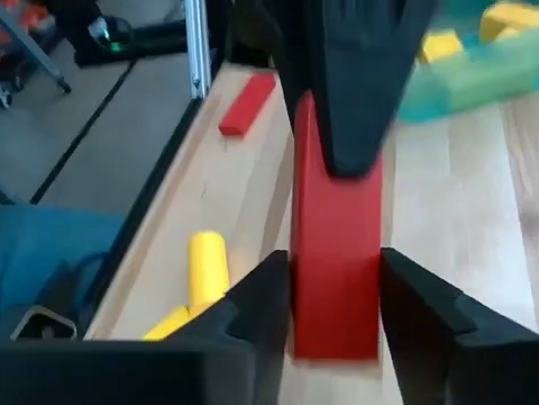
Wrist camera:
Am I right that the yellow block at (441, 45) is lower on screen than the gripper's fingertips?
Nope

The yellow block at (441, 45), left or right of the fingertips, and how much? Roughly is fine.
14 cm right

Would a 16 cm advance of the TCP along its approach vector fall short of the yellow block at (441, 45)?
Yep

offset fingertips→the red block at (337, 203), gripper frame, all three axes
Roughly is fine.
0 cm right / 2 cm up / 0 cm forward

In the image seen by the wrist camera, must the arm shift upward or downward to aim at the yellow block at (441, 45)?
Up

